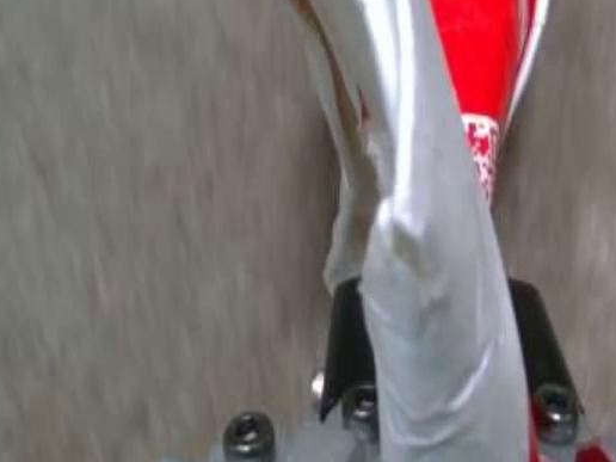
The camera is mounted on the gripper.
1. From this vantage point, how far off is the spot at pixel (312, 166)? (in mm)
157 mm
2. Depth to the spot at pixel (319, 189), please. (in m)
0.155 m
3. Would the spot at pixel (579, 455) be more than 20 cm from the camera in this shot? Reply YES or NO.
NO
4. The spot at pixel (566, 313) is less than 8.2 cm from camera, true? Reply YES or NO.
NO
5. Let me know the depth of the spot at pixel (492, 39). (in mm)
120 mm
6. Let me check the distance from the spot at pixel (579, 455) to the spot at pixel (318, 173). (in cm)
9.0 cm
